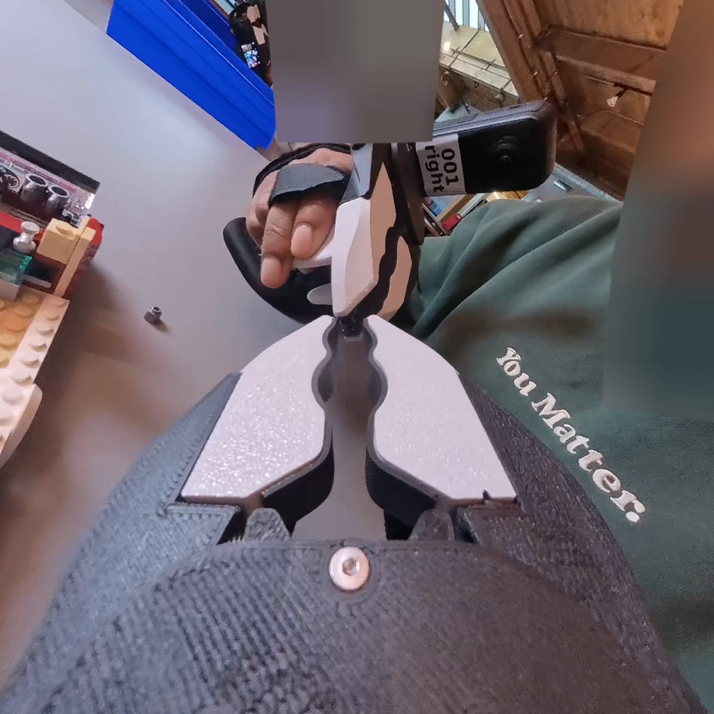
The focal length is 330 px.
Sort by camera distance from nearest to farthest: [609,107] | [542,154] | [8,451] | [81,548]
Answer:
1. [81,548]
2. [8,451]
3. [542,154]
4. [609,107]

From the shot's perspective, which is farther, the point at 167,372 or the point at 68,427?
the point at 167,372

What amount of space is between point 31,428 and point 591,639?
0.18 m

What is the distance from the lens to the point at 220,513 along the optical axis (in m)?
0.06

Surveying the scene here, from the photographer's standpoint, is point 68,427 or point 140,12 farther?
point 140,12

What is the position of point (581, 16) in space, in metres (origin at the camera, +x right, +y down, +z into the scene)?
(2.665, -4.052, 3.793)

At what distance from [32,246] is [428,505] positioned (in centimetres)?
17.1

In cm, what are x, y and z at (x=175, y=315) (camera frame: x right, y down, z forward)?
(-12.0, -2.7, 21.4)

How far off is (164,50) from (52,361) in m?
0.65

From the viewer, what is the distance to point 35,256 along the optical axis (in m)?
0.13

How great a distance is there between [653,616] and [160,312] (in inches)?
11.88

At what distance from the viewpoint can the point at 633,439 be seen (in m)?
0.19

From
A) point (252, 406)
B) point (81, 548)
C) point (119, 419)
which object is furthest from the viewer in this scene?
point (119, 419)

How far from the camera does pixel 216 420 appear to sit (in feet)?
0.26

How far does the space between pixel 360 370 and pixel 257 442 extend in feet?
0.91

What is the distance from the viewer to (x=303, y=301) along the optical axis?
0.32 meters

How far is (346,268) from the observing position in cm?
13.9

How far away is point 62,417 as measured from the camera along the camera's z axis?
0.452ft

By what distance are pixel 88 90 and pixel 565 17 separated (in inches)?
240.61

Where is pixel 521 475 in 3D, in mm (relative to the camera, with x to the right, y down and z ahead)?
(34, 24, 70)

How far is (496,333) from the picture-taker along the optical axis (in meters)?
0.26

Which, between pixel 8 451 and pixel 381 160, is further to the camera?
pixel 381 160

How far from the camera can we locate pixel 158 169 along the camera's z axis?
30.8 cm
